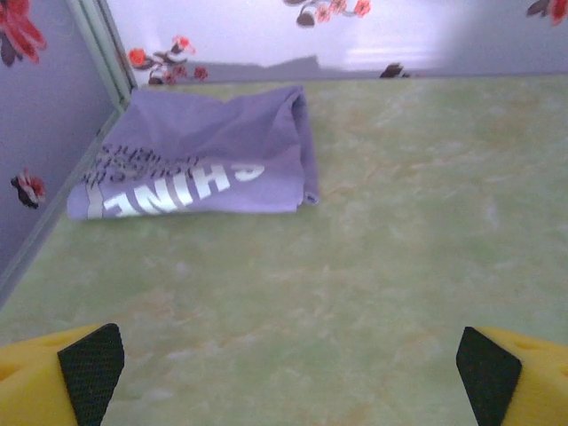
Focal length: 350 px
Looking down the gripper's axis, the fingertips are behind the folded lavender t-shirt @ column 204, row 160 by 23.8 cm.
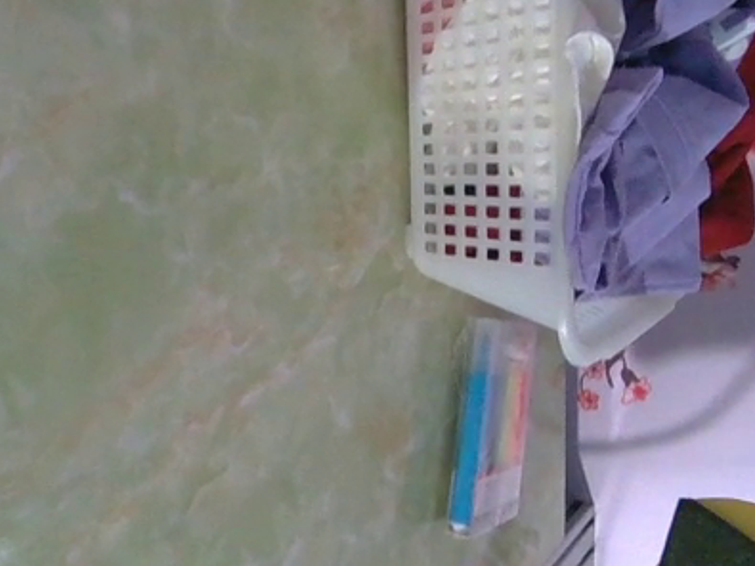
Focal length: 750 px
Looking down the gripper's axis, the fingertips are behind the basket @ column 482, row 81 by 29.0 cm.
